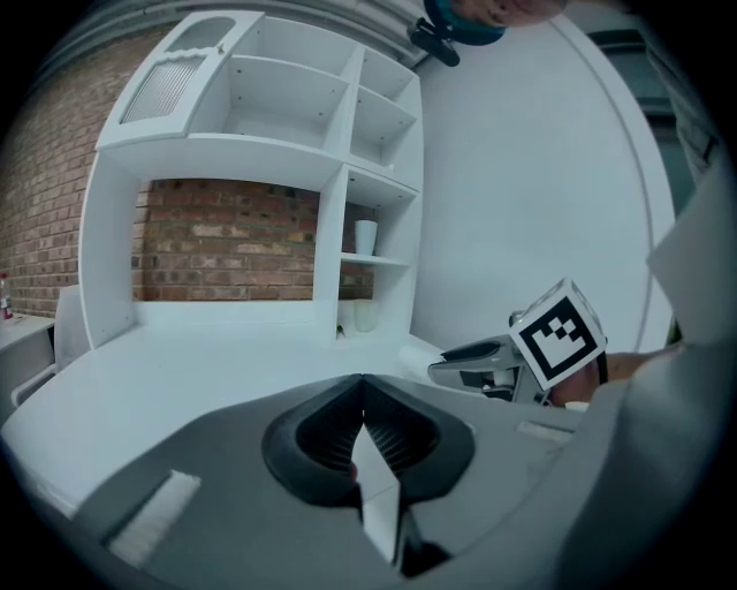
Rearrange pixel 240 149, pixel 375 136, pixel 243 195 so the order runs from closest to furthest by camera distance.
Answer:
pixel 240 149 → pixel 243 195 → pixel 375 136

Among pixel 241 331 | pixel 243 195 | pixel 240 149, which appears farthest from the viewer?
pixel 243 195

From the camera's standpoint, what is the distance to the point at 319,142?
562 millimetres

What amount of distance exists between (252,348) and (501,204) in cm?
101.9

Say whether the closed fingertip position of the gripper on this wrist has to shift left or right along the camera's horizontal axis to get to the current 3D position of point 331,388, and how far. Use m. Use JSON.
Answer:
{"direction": "left", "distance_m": 0.028}

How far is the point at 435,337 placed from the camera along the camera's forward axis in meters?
0.90

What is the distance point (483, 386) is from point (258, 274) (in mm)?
745

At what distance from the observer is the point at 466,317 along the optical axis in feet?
2.44

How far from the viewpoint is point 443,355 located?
0.24 metres

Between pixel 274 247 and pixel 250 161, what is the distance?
0.33 m

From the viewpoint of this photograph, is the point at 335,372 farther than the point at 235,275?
No

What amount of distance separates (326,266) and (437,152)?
3.152 ft

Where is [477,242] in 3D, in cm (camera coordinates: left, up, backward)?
(-49.4, 22.4, -69.1)

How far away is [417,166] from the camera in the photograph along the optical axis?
1.736ft

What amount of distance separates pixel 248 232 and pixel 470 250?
94.3 cm

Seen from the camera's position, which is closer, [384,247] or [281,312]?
[281,312]

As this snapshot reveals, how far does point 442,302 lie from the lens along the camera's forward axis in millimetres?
862

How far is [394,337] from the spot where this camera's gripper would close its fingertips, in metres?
0.48

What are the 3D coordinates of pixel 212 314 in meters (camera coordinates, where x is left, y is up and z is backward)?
(0.534, -0.075, -0.481)

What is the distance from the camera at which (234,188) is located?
20.07 inches

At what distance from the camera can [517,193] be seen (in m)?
0.51

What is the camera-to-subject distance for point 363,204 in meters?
0.69

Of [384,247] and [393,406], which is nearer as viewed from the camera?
[393,406]

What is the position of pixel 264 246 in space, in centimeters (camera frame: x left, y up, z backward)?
(40.4, 18.2, -61.3)

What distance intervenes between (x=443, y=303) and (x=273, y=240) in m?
0.84

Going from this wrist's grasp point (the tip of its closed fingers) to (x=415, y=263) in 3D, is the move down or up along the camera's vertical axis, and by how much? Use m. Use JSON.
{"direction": "up", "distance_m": 0.155}

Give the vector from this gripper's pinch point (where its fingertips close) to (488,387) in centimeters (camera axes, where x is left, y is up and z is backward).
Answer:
(-13.7, -6.1, -5.8)
